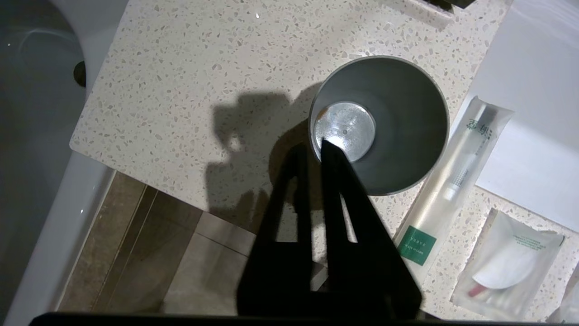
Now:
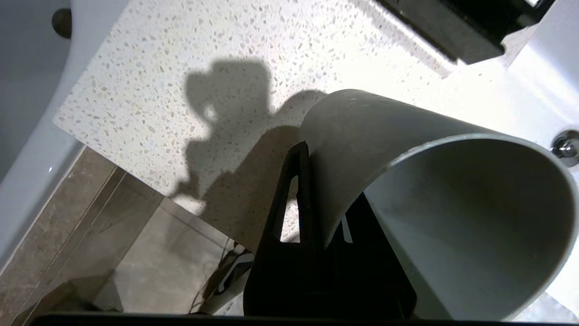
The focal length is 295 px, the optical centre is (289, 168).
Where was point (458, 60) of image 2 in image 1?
[454, 8]
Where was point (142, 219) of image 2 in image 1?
[180, 246]
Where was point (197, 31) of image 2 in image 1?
[186, 35]
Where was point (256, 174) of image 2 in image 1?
[265, 163]
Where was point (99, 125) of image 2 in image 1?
[110, 142]
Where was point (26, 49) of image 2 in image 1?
[56, 105]
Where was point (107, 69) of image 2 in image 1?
[110, 87]
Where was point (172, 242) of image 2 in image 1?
[212, 265]
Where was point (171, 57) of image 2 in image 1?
[165, 65]
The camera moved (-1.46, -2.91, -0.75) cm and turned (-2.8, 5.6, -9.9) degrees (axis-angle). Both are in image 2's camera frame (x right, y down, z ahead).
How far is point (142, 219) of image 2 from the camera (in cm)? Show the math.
Match in image 1: (180, 246)
Lens distortion: small
With the camera's turn undone = (180, 246) rotated by (2.8, -5.6, 9.9) degrees = (136, 211)
Shift in y = 211 - 219 = -8 px, too small to triangulate
Estimated depth ≈ 105.9 cm
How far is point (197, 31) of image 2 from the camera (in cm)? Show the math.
Match in image 1: (186, 35)
Lens distortion: small
With the camera's turn undone = (186, 35) rotated by (2.8, -5.6, 9.9) degrees = (177, -8)
Shift in y = -8 - 31 = -39 px
Pixels from centre = -8 - 168 = -176 px
Depth = (focal length · move down - pixels from centre · move ahead) / shift = (295 · (-2.91) - (-176) · (-0.75)) / (-39) = (-858.45 - 132) / (-39) = -990.45 / (-39) = 25.4 cm
